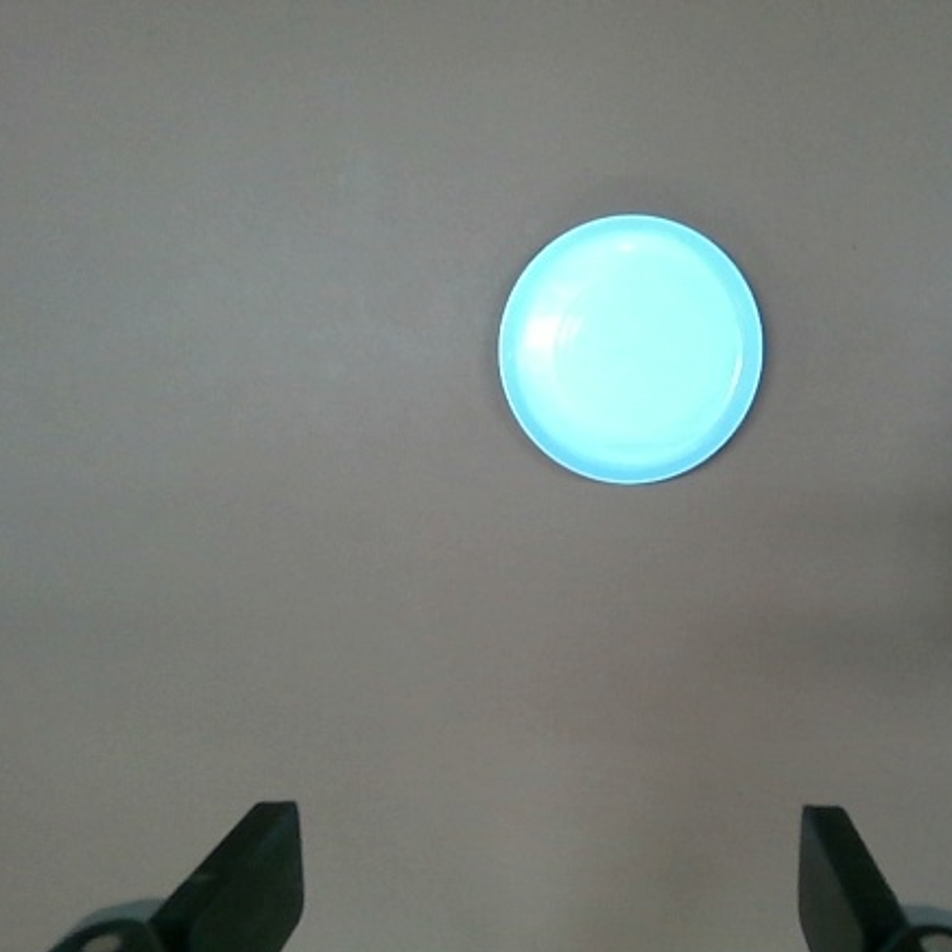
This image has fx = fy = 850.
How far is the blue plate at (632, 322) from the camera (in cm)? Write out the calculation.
True size ≈ 18.4 cm
Edges: (631, 217), (631, 483)
Apparent size = 483 − 217 = 266 px
Depth = focal length × true size ÷ apparent size = 850 × 18.4 ÷ 266 = 58.8 cm
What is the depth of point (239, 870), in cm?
12.6
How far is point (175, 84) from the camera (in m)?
0.600
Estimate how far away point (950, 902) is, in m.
0.658
